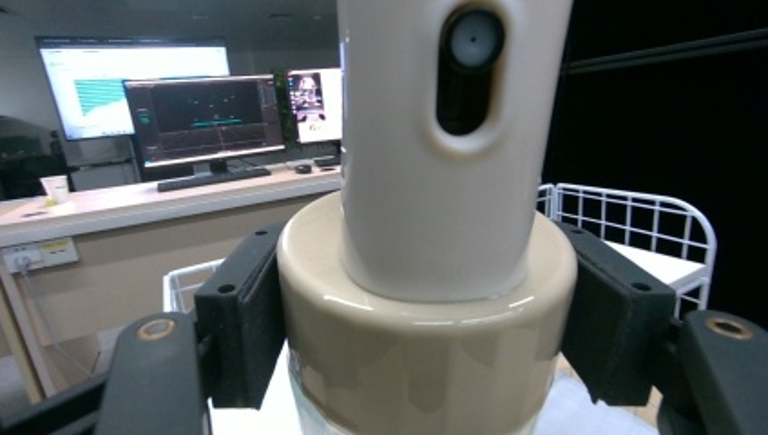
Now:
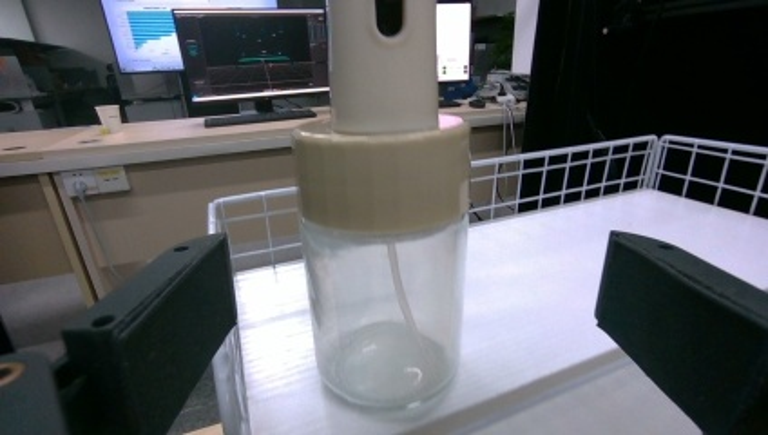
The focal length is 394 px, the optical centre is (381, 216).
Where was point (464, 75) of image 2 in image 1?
hidden
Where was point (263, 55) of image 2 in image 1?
[216, 119]
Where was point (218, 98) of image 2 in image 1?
[171, 162]
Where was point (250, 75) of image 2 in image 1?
[203, 138]
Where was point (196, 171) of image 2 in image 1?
[150, 236]
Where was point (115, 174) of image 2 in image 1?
[61, 246]
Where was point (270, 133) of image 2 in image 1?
[225, 193]
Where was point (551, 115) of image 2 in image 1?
hidden
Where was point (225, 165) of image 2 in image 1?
[180, 228]
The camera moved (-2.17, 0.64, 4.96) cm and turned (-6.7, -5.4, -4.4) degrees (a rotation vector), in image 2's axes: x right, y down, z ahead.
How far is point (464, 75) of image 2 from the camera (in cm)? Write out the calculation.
Same point in image 1: hidden, so can't triangulate
Depth by eye ≈ 186.1 cm
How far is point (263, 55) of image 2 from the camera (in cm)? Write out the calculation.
Same point in image 1: (216, 119)
Lens distortion: small
With the camera's turn undone = (216, 119) rotated by (6.7, 5.4, 4.4) degrees = (262, 61)
Disparity in y = 61 − 55 = 6 px, too small to triangulate
Depth by eye ≈ 158.0 cm
